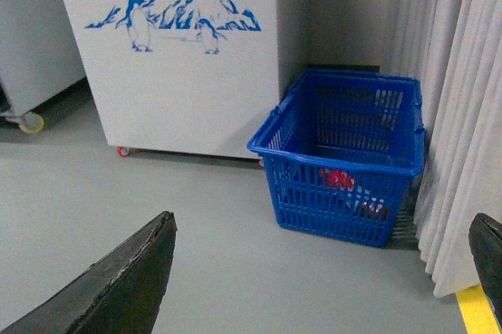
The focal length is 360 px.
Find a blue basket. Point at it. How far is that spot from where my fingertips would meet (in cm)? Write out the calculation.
Where the fingertips would meet: at (318, 226), depth: about 10.0 cm
Blue basket: at (339, 146), depth: about 108.4 cm
Forward = object depth - fingertip depth = 108.4 - 10.0 = 98.4 cm
Right of the fingertips: about 13.9 cm
Down from the fingertips: about -2.1 cm
Distance = sqrt(forward^2 + right^2 + down^2) = sqrt(98.4^2 + 13.9^2 + (-2.1)^2) = 99.4 cm
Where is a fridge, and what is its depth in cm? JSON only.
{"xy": [188, 14], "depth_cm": 78.4}
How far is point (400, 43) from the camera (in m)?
1.102
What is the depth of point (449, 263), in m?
0.605
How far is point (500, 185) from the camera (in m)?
0.490
